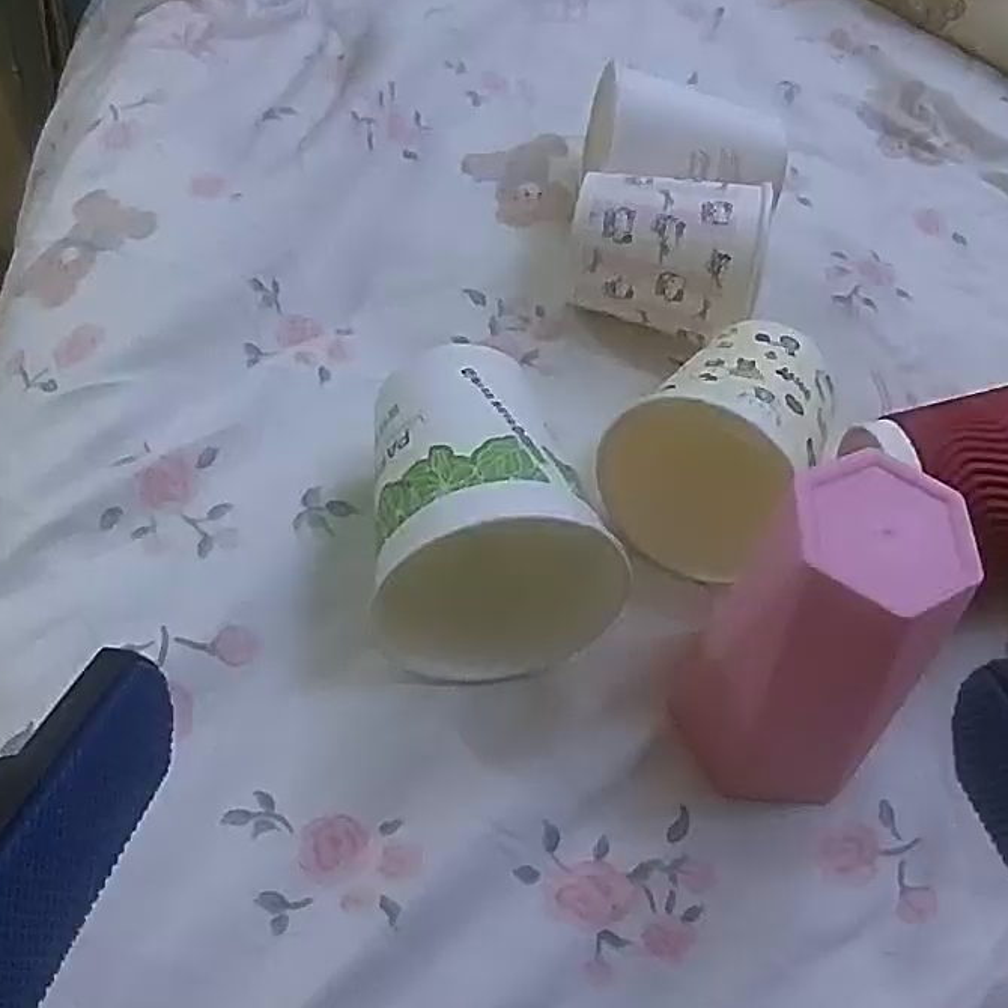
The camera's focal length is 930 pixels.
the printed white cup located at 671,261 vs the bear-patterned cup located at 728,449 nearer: the bear-patterned cup
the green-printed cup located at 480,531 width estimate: 58 mm
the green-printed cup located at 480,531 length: 98 mm
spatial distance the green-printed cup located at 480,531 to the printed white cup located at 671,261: 151 mm
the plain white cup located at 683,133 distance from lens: 378 mm
